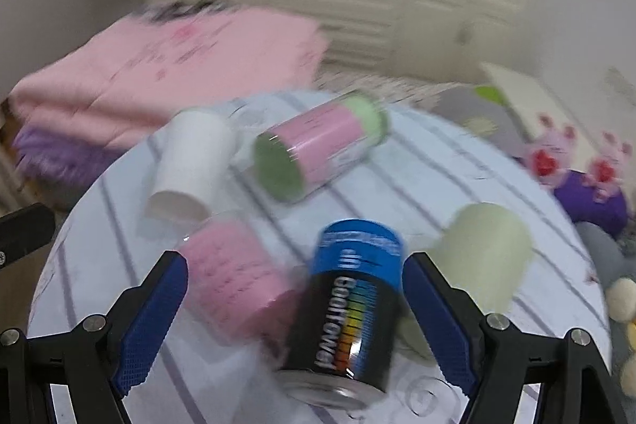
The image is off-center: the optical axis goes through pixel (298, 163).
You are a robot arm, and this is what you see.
1. I need the 3D location of the white cup in the camera's coordinate frame (x right, y down, z forward). What is it in cm?
(-7.6, -1.8, 26.0)
2. position of the pink-green canister wrt camera, x right, y down, z forward, units cm?
(1.1, -1.6, 26.7)
